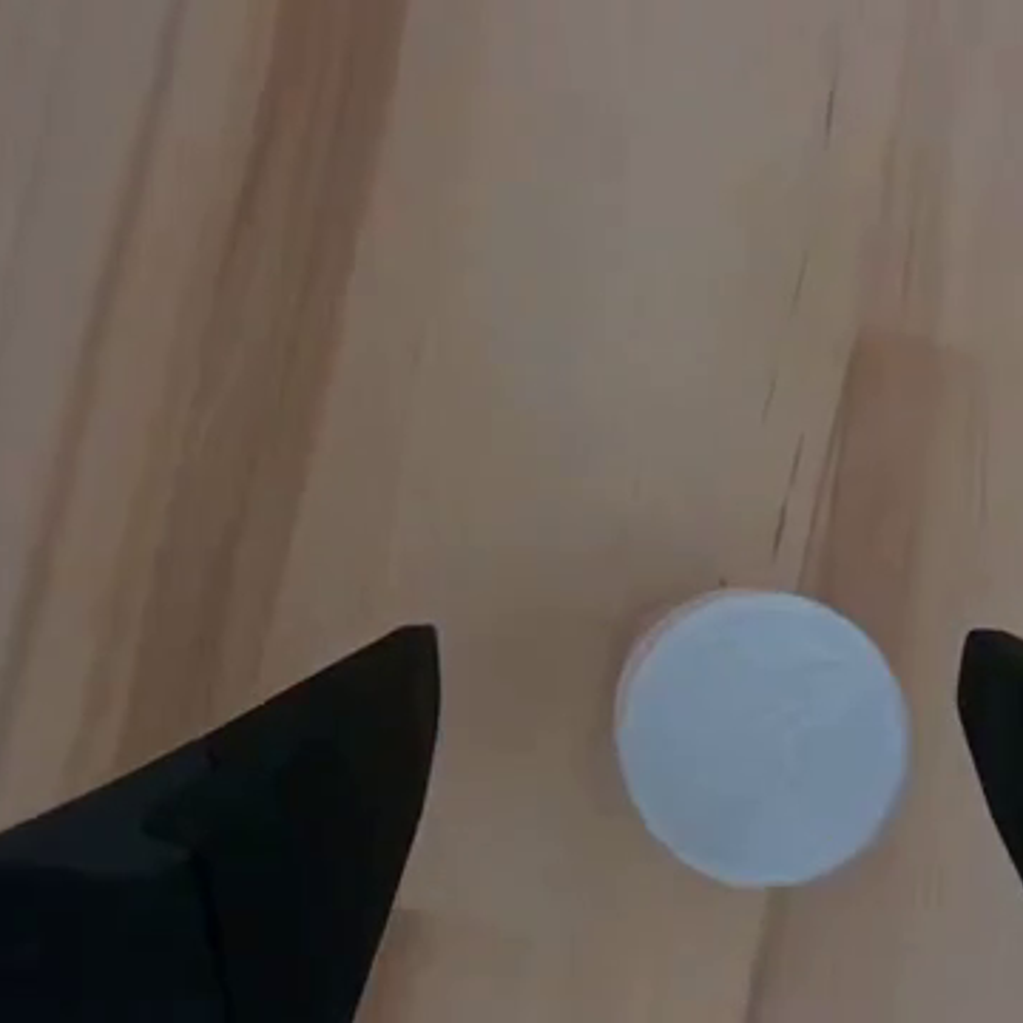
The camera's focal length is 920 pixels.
1. Please work out how wide the white cap is. (in centimetres)
3.8 cm
2. At what distance from the camera does the white cap appear (centimetres)?
11.9 cm
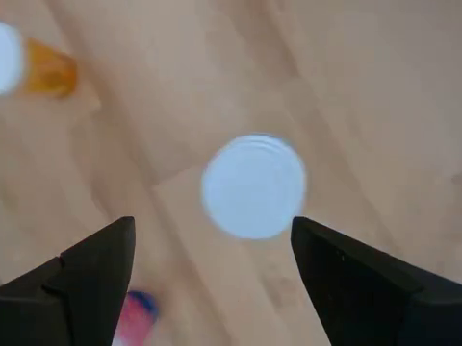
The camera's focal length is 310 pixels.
3. Please work out how wide the white round cap is. (in centimetres)
4.4 cm
4. At what distance from the camera does the white round cap appear (centimetres)?
13.3 cm
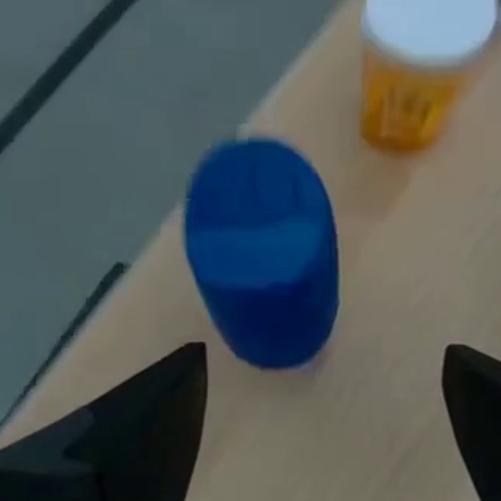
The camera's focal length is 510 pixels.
5. Please work out how wide the blue bottle is. (in centimetres)
3.8 cm
6. At what distance from the camera does the blue bottle appear (centimetres)?
12.3 cm
